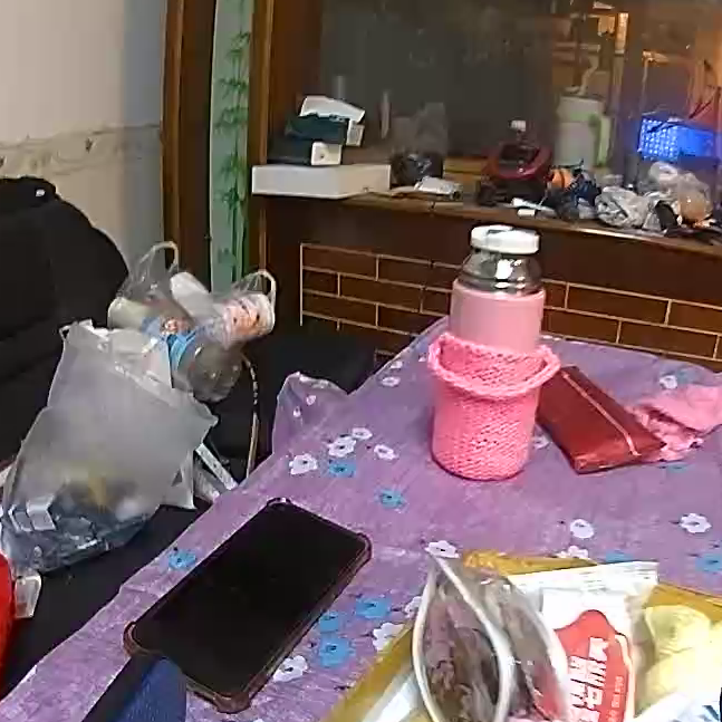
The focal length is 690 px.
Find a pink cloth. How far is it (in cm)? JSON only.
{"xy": [683, 414], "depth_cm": 59.3}
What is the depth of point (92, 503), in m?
0.89
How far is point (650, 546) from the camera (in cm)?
46.4
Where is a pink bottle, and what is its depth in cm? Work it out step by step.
Location: (497, 294)
Edge pixels: (491, 347), (507, 225)
Size in the image = √((507 − 491)² + (347 − 225)²) = 123 px
True size ≈ 8.7 cm
Depth = focal length × true size ÷ size in the image = 690 × 8.7 ÷ 123 = 48.8 cm
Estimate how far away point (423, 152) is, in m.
1.42
